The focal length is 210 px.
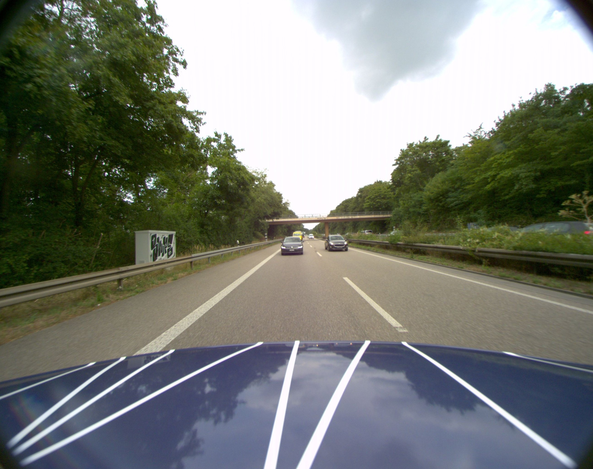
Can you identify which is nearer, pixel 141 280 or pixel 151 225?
pixel 141 280

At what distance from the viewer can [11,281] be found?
5819 mm

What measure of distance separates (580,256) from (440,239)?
6786 mm

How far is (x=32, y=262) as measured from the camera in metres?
6.34

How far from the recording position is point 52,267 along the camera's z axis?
266 inches

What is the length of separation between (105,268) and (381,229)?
2548 inches

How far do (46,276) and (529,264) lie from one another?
1471 centimetres

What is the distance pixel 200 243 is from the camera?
17998mm

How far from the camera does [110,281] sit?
5.65 m

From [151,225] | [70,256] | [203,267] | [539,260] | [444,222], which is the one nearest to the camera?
[539,260]

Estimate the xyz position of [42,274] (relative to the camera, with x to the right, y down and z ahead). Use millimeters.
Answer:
(-7780, 1141, 6341)

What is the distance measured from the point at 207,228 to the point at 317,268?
13.0 meters

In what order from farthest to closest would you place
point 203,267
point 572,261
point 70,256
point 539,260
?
point 203,267
point 70,256
point 539,260
point 572,261

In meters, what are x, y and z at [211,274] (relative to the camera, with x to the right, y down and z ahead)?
(-3.95, 1.73, 9.60)

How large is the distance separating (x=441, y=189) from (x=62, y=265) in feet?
132

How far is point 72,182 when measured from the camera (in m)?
7.62

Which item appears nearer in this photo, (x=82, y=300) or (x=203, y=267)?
(x=82, y=300)

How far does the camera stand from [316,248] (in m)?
24.0

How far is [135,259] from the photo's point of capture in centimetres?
1076

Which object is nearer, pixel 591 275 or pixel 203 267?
pixel 591 275

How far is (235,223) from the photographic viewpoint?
26.0 meters

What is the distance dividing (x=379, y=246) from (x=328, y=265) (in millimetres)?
9769

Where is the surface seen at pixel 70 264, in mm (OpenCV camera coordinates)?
(-7782, 954, 7130)
